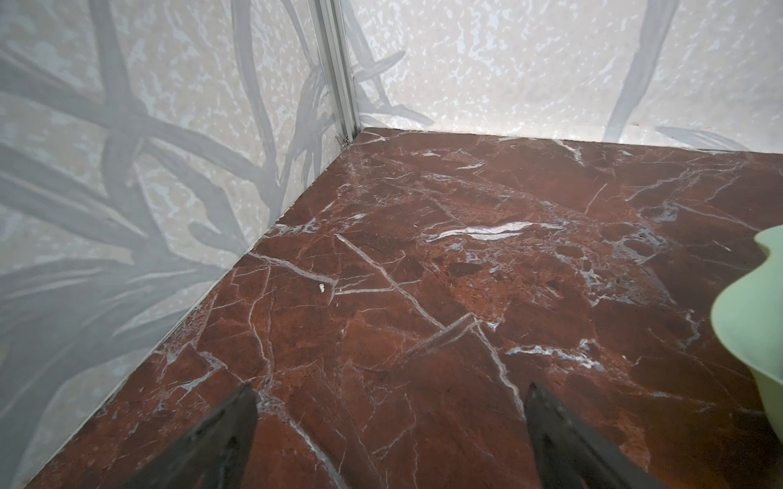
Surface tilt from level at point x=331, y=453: 0 degrees
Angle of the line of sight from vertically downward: 46 degrees
